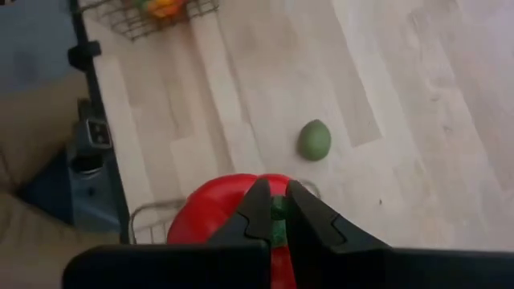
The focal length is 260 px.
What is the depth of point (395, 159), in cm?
40.0
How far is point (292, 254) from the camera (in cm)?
9.0
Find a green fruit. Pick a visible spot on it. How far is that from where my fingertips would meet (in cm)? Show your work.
Where the fingertips would meet: pixel (285, 190), depth ~ 10.9 cm
Green fruit: pixel (315, 140), depth ~ 36.8 cm
Ahead = object depth - fingertip depth = 36.8 - 10.9 = 25.9 cm
Right of the fingertips ~ 6.8 cm
Down from the fingertips ~ -2.7 cm
Total distance = sqrt(ahead**2 + right**2 + down**2) = sqrt(25.9**2 + 6.8**2 + (-2.7)**2) = 26.9 cm
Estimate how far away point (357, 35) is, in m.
0.422
